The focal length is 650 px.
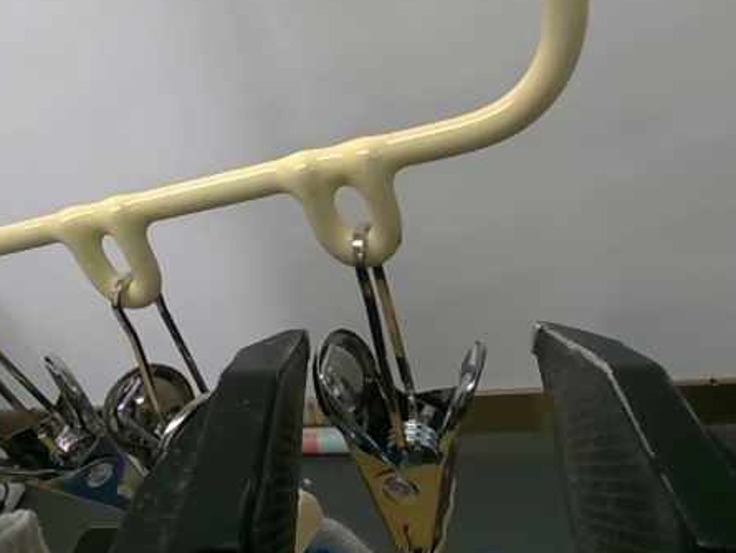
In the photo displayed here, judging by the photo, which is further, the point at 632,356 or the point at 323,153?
the point at 323,153

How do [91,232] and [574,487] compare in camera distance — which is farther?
[91,232]

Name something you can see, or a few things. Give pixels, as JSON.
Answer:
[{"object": "clip", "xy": [404, 497]}]

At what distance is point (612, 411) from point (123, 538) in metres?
0.055

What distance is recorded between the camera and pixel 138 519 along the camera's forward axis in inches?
2.51

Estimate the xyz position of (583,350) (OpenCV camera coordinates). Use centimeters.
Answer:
(2.9, 1.0, 8.8)

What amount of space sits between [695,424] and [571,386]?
0.022 m

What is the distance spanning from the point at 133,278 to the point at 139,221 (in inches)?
0.69

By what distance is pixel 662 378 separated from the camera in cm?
7.7

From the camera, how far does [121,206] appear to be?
153 millimetres

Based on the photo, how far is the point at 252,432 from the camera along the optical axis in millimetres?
71

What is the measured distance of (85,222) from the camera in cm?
15.5

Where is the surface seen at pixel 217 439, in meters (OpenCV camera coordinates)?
(-0.017, 0.018, 0.071)

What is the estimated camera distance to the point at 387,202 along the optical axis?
14.3 cm

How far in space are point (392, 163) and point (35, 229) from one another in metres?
0.093

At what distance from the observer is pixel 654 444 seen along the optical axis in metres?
0.068

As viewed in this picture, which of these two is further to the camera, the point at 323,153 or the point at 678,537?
the point at 323,153

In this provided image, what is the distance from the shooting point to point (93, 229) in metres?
0.156
